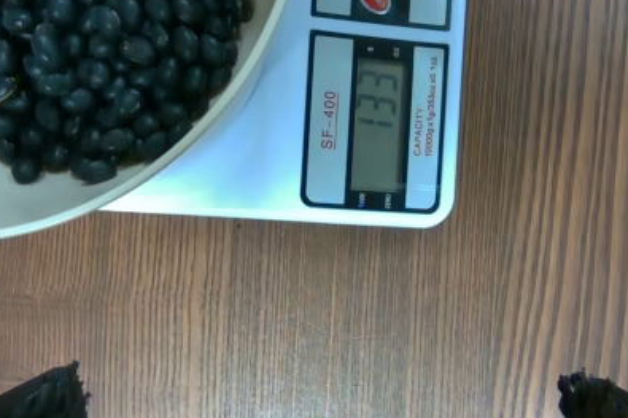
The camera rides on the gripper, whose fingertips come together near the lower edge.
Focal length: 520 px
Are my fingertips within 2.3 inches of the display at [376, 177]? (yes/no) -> No
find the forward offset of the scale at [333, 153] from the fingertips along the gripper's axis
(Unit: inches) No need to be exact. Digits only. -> 5
